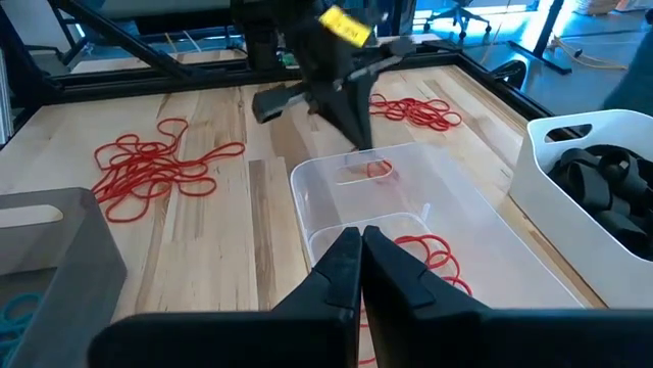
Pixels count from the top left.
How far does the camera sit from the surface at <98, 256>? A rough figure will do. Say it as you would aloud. twenty-four centimetres
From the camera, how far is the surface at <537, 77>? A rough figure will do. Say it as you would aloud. two hundred seventy-two centimetres
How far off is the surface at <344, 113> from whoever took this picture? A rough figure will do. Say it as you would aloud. thirty-three centimetres
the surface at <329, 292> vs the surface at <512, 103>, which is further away the surface at <512, 103>
